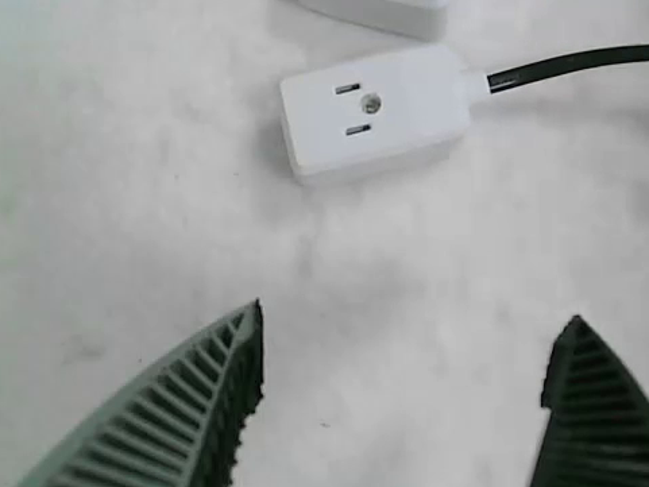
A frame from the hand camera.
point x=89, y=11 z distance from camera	17.4 cm
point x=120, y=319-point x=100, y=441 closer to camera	point x=100, y=441
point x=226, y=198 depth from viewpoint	16.5 cm
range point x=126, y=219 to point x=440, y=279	8.6 cm
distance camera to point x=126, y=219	16.7 cm
